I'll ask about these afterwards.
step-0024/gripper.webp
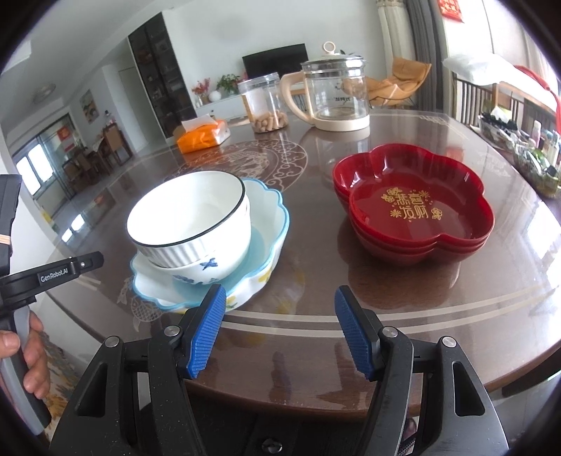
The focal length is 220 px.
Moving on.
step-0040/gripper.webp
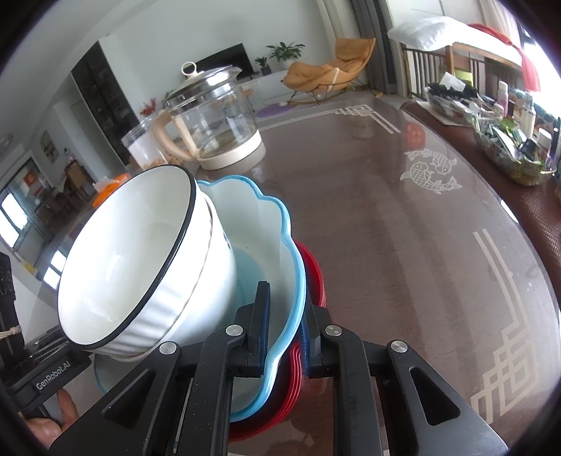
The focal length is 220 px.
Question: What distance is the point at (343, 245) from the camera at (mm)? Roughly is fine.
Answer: 202 mm.

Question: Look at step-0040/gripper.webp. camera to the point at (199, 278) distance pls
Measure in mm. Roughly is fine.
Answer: 85 mm.

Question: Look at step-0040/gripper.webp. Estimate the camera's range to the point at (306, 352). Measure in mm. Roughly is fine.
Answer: 69 mm.

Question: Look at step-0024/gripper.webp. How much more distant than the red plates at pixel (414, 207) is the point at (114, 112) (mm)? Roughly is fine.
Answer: 2754 mm.

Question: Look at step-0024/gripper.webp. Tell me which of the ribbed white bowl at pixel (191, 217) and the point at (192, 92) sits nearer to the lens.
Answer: The ribbed white bowl at pixel (191, 217).

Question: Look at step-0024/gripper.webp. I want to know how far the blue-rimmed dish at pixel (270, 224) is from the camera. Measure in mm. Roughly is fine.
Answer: 230 mm.

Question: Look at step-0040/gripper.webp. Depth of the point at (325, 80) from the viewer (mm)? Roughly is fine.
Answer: 1360 mm.

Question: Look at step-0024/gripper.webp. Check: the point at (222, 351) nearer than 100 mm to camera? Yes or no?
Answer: No.

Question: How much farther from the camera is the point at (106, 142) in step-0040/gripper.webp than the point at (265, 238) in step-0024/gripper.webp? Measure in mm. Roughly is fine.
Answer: 2823 mm.

